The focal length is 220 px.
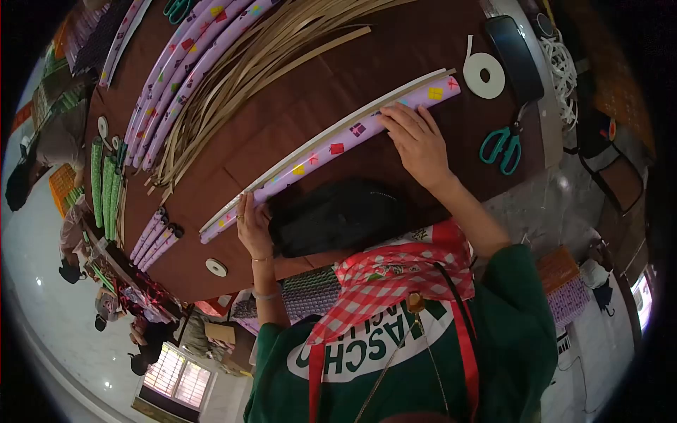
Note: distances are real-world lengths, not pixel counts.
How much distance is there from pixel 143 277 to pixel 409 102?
4.935 ft

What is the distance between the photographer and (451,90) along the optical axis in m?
0.250

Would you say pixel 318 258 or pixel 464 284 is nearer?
pixel 464 284

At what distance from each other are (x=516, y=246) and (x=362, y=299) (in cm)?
28.3

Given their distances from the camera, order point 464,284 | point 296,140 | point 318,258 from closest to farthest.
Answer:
1. point 464,284
2. point 296,140
3. point 318,258

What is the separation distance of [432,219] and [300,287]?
93.4cm

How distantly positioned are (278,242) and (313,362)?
27.8cm

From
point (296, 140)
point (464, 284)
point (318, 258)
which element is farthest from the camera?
point (318, 258)

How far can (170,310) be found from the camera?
1.601 meters

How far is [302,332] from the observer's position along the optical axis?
0.301m

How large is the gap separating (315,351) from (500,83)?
1.636 ft

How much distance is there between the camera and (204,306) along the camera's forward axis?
171.3cm

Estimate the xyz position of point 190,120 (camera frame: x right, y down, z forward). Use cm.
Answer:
(-28.8, -19.3, 33.8)

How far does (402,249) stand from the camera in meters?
0.404

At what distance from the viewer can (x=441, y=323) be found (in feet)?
0.611

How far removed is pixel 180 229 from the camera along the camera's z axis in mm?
577

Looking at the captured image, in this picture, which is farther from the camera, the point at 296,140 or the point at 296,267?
the point at 296,267

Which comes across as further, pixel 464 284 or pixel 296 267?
pixel 296 267

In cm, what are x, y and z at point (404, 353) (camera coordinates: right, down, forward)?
(7.3, 14.0, 17.7)

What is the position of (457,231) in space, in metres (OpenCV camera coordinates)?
(0.273, 0.036, 0.413)

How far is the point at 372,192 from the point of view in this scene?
37.7 centimetres

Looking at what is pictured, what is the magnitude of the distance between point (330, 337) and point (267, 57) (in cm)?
42.3

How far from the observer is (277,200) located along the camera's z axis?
437 millimetres
